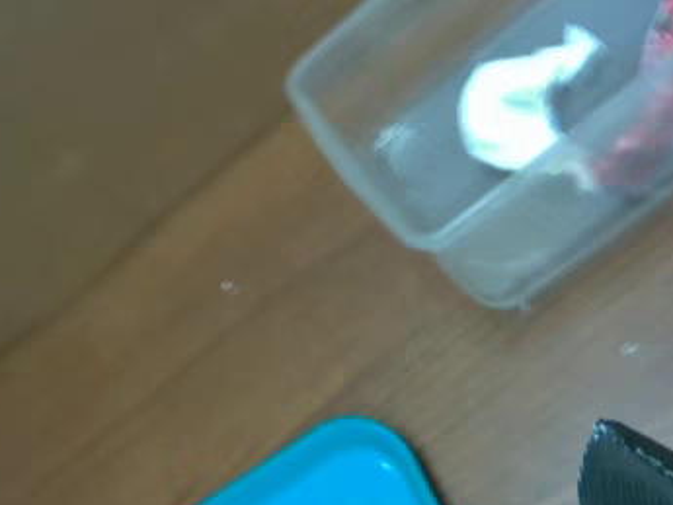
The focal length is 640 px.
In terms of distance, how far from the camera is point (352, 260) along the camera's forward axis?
464mm

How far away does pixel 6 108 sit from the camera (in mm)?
458

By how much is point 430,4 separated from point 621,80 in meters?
0.13

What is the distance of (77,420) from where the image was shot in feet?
1.77

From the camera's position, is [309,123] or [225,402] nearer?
[309,123]

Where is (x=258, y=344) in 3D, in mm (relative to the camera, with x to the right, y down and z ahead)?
(-59, 68, 474)

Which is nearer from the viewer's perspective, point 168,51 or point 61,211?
point 168,51

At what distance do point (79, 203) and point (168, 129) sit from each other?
0.350 ft

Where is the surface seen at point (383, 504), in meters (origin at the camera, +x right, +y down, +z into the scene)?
(0.026, 0.143, 0.371)

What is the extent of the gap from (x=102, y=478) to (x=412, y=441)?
265 millimetres

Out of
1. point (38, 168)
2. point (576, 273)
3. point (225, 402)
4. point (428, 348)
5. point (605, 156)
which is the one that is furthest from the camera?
point (38, 168)

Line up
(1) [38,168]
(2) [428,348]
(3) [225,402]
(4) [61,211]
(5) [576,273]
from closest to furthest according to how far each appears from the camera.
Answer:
(5) [576,273] < (2) [428,348] < (3) [225,402] < (1) [38,168] < (4) [61,211]

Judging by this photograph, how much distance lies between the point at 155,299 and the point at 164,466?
5.96 inches

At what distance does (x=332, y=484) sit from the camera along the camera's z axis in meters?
0.39

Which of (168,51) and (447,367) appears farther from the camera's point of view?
(168,51)

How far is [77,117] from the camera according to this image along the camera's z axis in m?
0.49

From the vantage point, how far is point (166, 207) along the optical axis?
590 mm

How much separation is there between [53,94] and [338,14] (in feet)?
0.79

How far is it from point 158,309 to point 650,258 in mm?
381

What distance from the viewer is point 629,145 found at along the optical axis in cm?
34.6

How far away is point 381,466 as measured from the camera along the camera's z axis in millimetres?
381

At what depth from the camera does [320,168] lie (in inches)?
20.51

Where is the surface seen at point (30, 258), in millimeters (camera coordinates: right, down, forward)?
(-285, 6, 564)
